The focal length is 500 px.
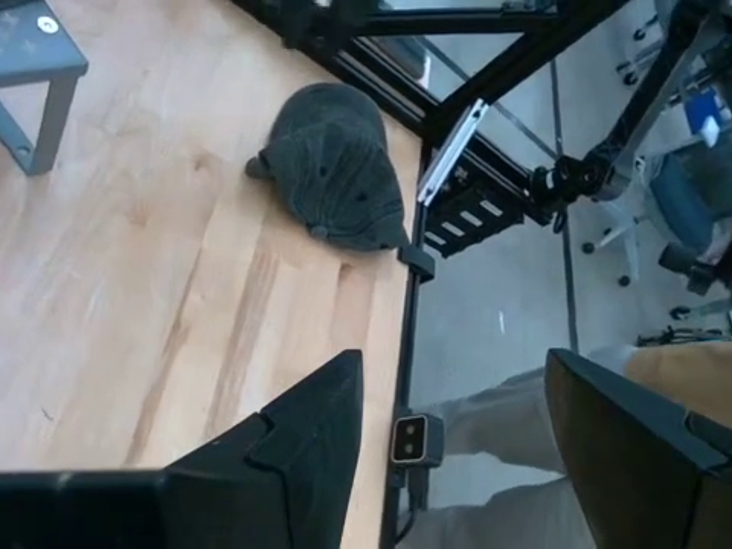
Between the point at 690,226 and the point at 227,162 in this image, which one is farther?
the point at 690,226

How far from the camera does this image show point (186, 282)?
43.3cm

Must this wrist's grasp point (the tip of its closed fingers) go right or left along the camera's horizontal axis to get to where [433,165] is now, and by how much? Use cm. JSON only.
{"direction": "right", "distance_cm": 7.3}

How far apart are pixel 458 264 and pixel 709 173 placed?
1794 millimetres

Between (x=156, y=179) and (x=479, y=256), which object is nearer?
(x=156, y=179)

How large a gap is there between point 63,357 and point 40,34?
0.207m

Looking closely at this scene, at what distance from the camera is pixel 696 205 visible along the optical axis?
8.857 ft

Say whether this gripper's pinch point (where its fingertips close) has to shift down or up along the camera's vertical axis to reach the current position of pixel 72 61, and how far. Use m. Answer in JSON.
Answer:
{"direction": "up", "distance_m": 0.141}

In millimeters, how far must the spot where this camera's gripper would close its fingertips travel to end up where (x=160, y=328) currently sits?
350

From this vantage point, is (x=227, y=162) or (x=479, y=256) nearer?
(x=227, y=162)

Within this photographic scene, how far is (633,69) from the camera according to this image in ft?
14.719

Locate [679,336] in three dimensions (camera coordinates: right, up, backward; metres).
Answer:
(2.031, -0.401, -3.021)

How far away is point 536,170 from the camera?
86.1 centimetres

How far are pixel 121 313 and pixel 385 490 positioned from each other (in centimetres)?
28.5

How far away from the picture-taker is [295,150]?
492 mm

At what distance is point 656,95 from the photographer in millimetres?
653

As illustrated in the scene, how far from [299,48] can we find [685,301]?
380.8 centimetres

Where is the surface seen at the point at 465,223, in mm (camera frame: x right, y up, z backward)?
(178, 90, -865)

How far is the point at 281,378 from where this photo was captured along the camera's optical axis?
0.454 meters

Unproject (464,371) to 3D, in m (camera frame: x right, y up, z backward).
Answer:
(0.378, -0.371, -1.862)

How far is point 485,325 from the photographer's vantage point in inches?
80.69

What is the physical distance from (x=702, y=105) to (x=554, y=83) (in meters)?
1.209

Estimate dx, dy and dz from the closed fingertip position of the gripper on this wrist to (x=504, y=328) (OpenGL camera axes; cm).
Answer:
(58.6, -21.7, -200.7)

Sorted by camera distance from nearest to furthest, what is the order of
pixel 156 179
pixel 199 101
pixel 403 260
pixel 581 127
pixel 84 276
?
pixel 84 276, pixel 156 179, pixel 199 101, pixel 403 260, pixel 581 127

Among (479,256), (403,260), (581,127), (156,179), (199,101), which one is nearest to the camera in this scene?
(156,179)

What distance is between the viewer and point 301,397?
0.081 metres

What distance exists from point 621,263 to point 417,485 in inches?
122.59
